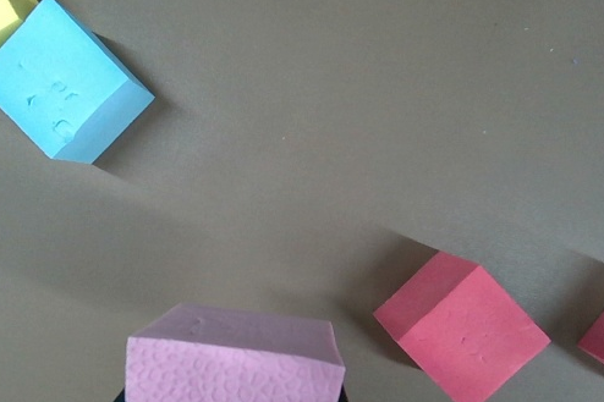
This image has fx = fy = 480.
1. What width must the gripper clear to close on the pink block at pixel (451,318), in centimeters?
Looks like 7.9 centimeters.
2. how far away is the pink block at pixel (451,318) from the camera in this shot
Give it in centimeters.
The pink block at pixel (451,318) sits about 25.5 centimeters away.
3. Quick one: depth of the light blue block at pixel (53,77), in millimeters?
I'd say 247 millimeters.
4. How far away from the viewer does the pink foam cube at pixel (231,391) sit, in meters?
Somewhere near 0.119 meters.
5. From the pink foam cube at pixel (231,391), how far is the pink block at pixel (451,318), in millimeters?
approx 175 millimeters
